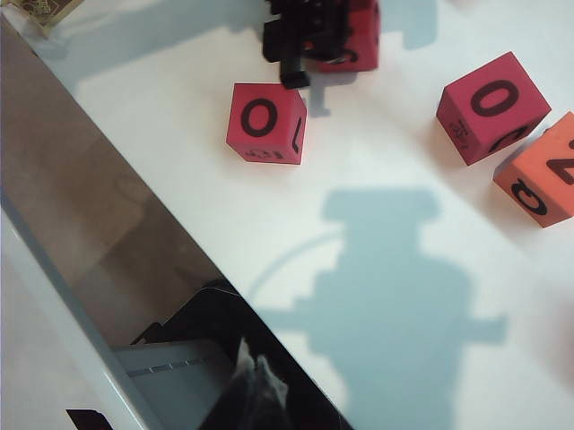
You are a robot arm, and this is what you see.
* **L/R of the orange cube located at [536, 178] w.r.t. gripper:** right
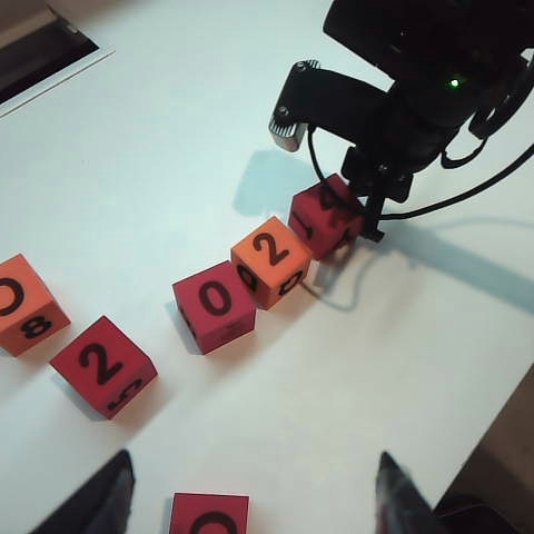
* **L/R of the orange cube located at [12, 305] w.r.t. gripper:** left
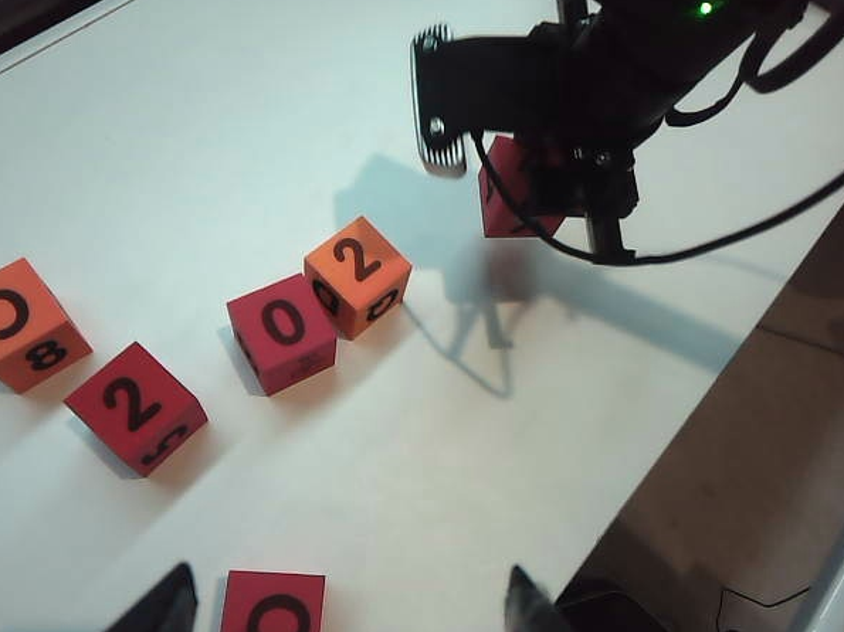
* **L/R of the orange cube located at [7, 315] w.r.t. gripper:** left
